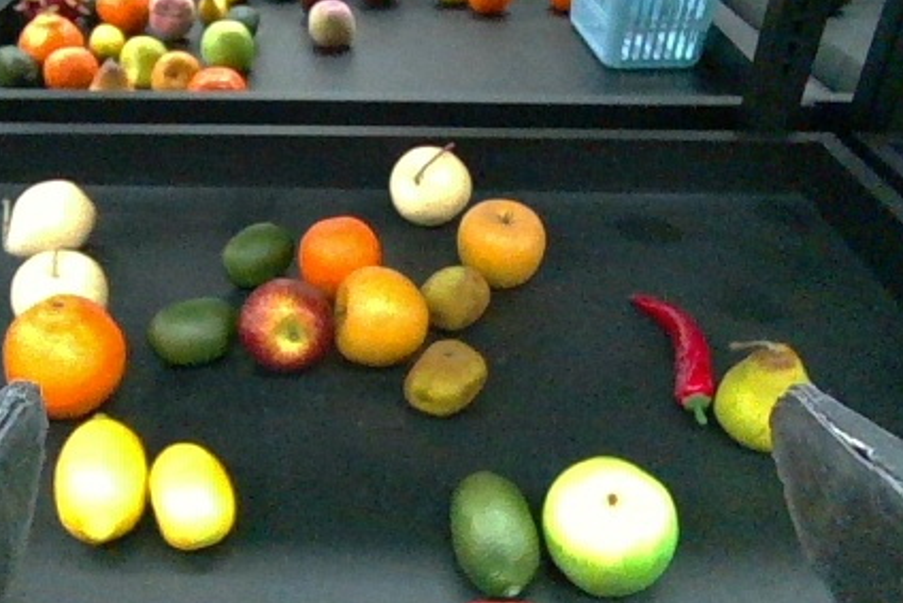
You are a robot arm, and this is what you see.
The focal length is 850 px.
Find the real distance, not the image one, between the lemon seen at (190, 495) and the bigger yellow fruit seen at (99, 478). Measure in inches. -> 2.5
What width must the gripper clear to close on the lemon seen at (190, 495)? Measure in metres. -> 0.059
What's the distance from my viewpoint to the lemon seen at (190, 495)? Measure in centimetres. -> 58.4
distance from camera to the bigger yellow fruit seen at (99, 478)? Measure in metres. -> 0.581
